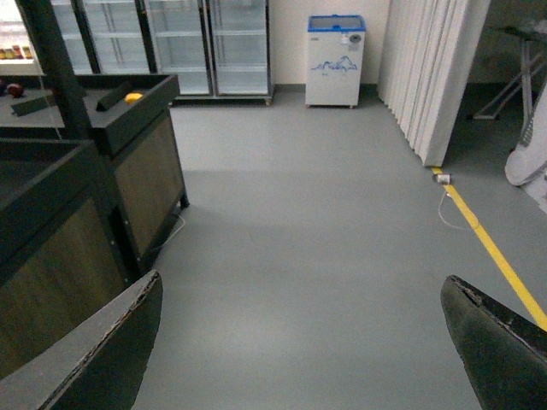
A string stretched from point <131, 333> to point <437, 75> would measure 2337 mm.
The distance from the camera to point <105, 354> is 71 mm.
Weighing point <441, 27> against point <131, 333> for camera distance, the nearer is point <131, 333>.
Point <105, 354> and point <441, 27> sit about 2428 mm from each other.
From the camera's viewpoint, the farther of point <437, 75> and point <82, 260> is point <437, 75>.
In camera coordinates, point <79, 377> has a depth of 64 mm.
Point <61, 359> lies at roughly 66 mm from the camera.
